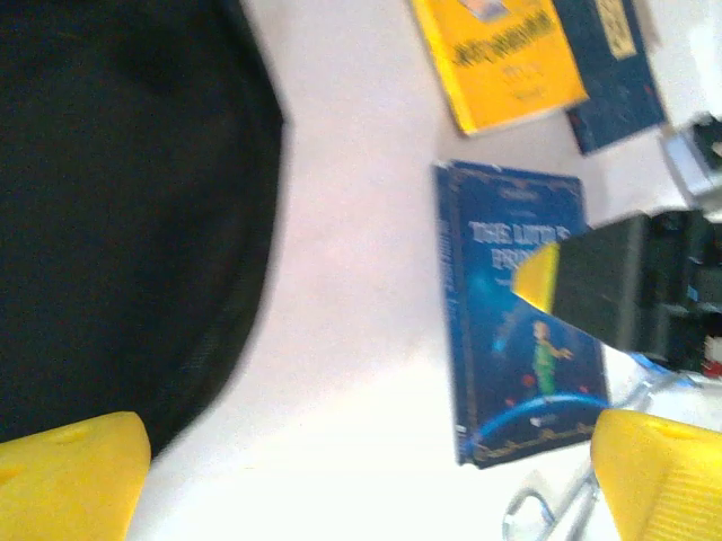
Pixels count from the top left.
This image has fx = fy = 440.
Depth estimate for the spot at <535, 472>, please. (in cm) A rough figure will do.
33 cm.

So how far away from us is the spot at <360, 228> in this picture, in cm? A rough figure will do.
28 cm.

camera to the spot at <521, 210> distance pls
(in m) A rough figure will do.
0.34 m.

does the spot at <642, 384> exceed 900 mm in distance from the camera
No.

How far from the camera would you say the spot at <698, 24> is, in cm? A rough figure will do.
50 cm.

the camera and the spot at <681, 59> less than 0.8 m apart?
Yes.

